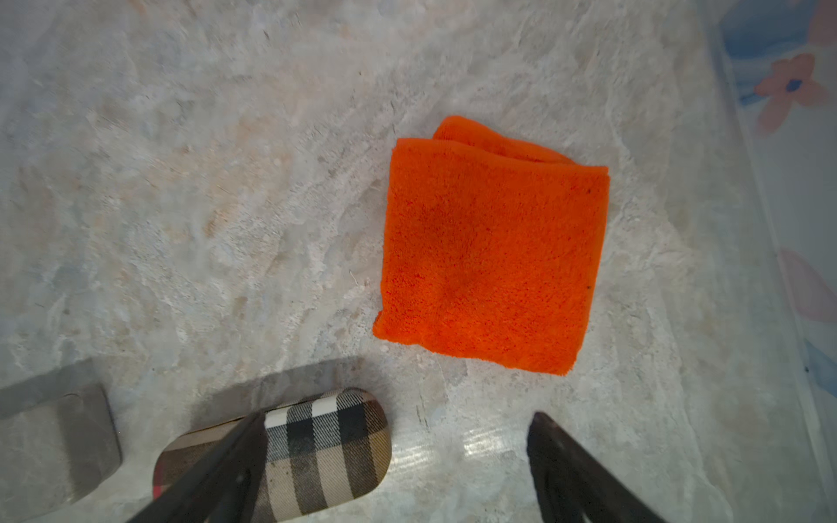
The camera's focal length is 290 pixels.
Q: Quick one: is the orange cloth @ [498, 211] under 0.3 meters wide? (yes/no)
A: Yes.
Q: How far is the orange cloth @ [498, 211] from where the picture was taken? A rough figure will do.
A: It's 8 inches away.
